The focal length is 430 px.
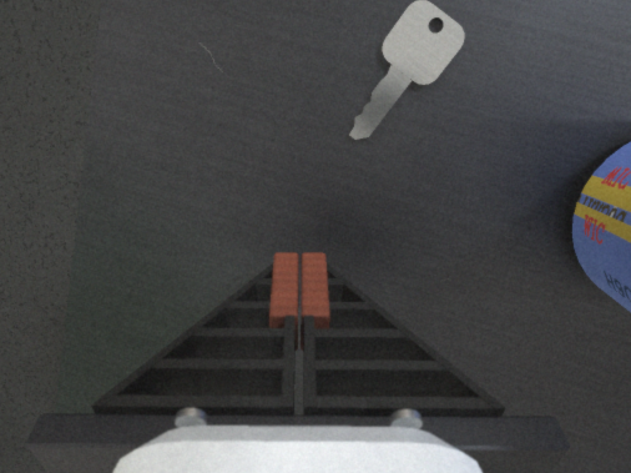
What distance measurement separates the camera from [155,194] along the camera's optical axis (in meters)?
0.146

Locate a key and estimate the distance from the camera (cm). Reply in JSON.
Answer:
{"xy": [410, 60], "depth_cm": 12.1}

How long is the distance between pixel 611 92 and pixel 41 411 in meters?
0.237

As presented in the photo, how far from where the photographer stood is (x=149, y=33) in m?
0.131

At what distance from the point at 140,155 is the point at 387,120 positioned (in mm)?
83

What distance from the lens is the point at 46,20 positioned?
5.30 inches

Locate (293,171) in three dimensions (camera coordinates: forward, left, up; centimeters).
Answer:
(13.7, 0.7, 2.1)

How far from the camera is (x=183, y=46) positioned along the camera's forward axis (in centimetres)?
13.1

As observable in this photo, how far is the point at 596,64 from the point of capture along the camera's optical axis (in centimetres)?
11.8

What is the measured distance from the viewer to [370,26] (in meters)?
0.122

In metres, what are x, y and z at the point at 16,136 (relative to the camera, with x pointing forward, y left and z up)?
(0.147, 0.106, 0.035)

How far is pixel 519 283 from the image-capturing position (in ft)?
0.452

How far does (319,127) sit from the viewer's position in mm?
132

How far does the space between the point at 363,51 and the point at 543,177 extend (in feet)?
0.212

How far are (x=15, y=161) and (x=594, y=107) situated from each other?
0.188m
